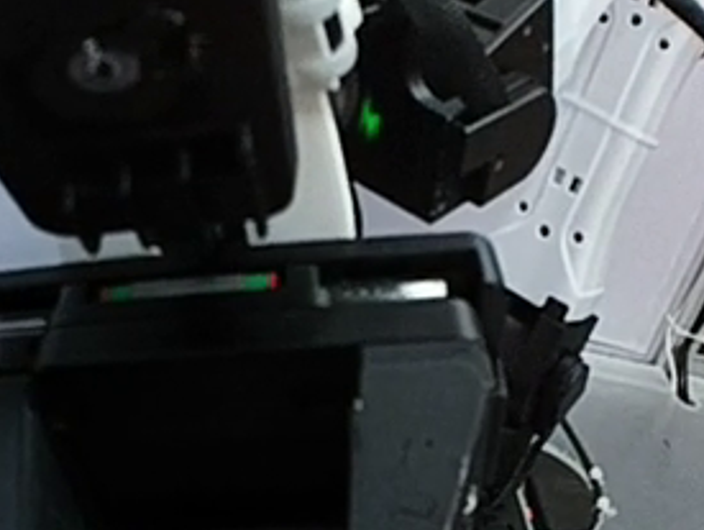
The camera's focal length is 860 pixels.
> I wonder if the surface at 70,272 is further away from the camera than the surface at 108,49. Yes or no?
Yes.
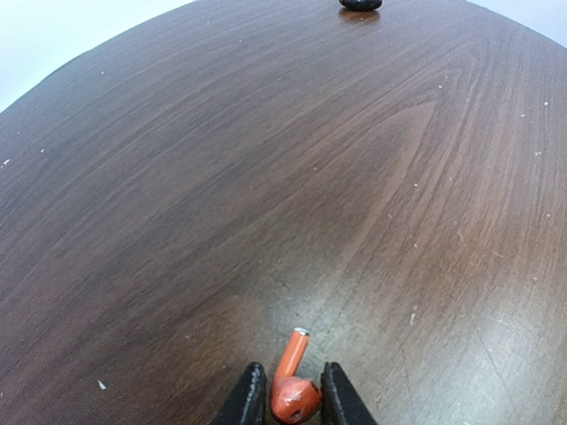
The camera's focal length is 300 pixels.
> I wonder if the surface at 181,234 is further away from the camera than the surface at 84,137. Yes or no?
No.
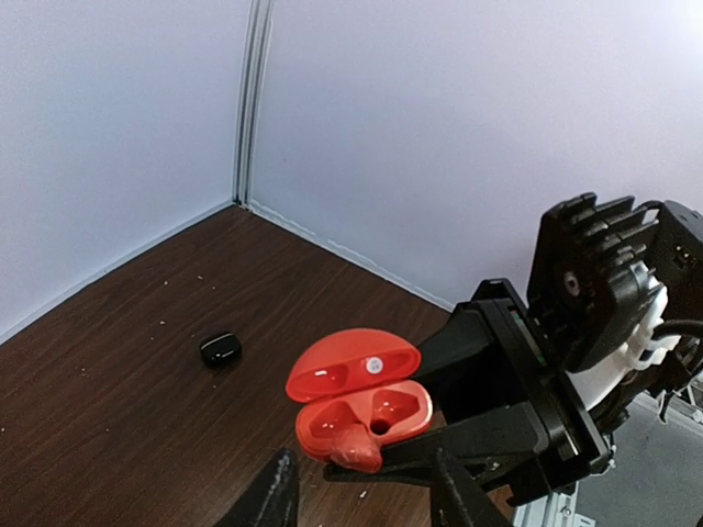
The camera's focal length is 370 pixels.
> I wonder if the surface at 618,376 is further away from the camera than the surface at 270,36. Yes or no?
No.
